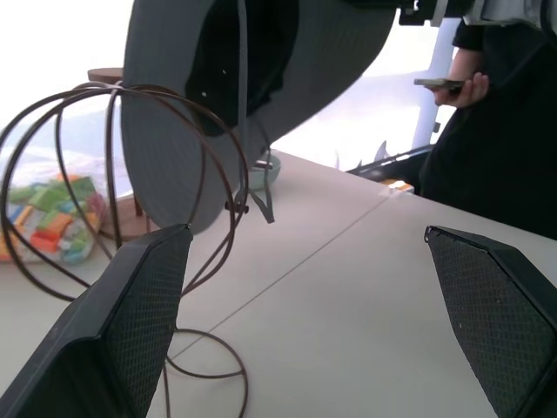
From the look of it, pixel (131, 300) is 6.4 centimeters from the camera.
In terms of distance to the camera, between pixel (74, 326) and pixel (352, 243) the larger belongs to pixel (352, 243).
Measured point to point, pixel (352, 243) and pixel (131, 300) are 50.8 centimeters apart.
Of pixel (90, 293) and pixel (278, 288), the one in front from the camera's view is pixel (90, 293).
In this photo, of pixel (23, 200) and pixel (153, 234), the one closer to the camera is pixel (153, 234).
